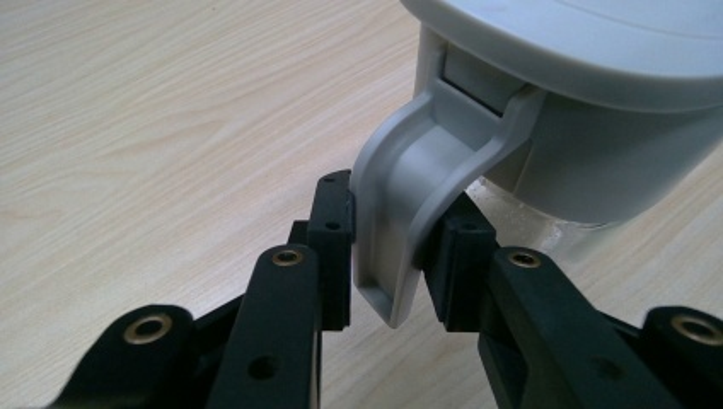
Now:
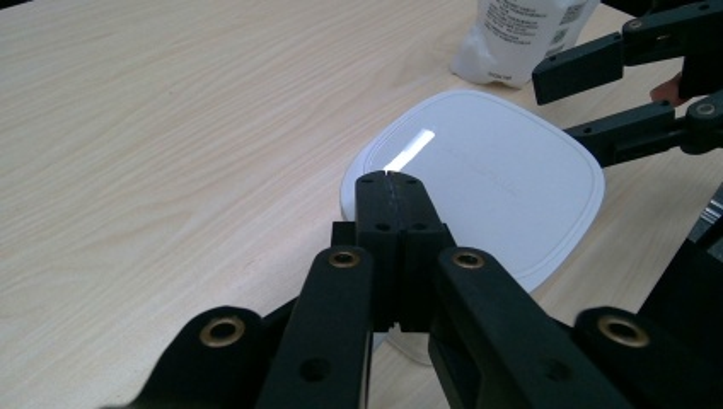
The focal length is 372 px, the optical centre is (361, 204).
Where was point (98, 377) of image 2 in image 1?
[105, 286]
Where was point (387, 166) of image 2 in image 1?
moved
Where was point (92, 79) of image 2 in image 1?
out of view
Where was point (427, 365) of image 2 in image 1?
hidden
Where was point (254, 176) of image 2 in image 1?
[298, 85]
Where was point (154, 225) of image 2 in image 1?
[183, 134]
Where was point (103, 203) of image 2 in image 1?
[132, 111]
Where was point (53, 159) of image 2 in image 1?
[90, 70]
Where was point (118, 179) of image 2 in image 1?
[151, 89]
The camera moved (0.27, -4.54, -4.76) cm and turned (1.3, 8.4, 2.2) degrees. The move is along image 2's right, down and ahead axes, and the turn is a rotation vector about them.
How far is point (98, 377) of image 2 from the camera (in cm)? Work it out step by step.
Match in image 1: (105, 286)
Lens distortion: small
Without the rotation = (105, 286) rotated by (-1.3, -8.4, -2.2) degrees = (17, 318)
Disparity in x = 17 - 98 = -81 px
Pixels from centre = 17 - 361 = -344 px
Depth = (focal length * move right - pixels from centre * move ahead) / disparity = (372 * 0.27 - (-344) * (-4.76)) / (-81) = (100.44 - 1637.44) / (-81) = -1537 / (-81) = 19.0 cm
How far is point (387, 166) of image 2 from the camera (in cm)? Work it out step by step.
Match in image 1: it moved, so can't triangulate
Depth by eye ≈ 12.5 cm
